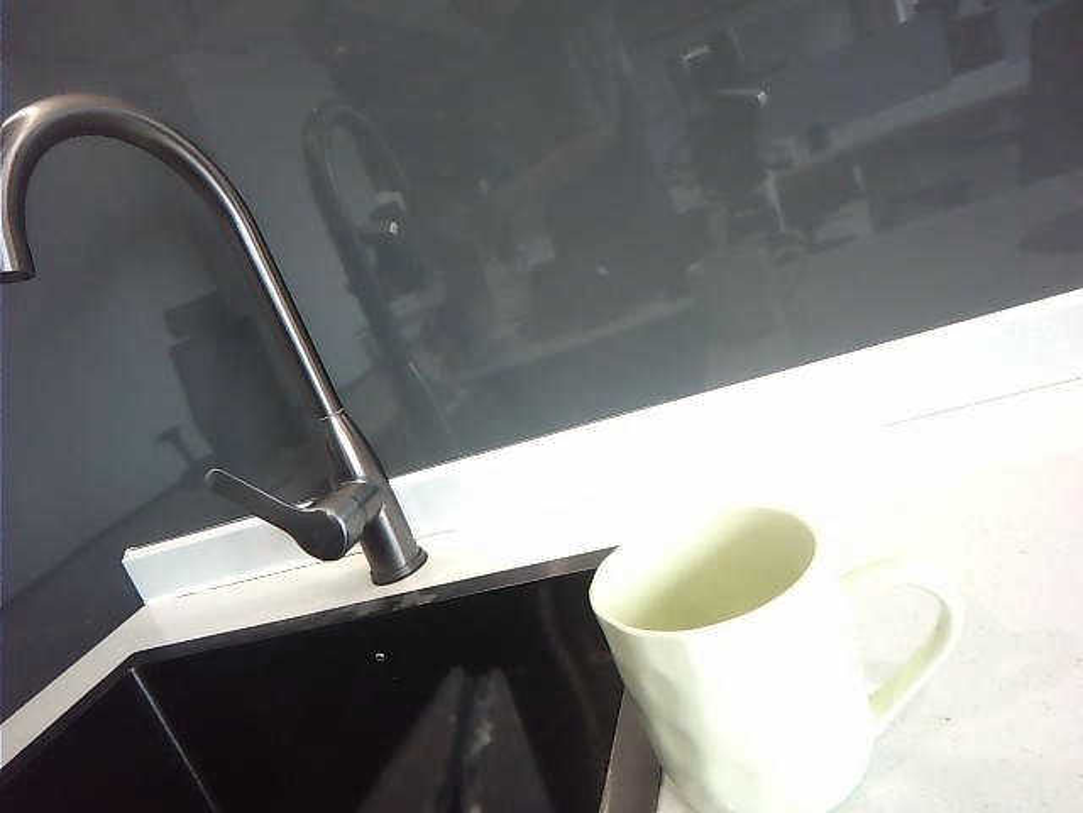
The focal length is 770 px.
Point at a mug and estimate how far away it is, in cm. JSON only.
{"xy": [745, 652], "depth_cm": 25.4}
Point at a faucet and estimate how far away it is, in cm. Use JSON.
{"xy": [356, 456], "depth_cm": 60.5}
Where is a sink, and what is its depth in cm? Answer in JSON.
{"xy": [340, 695], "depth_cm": 56.5}
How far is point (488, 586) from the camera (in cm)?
53.5
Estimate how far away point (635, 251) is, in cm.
58.4
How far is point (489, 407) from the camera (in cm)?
65.1
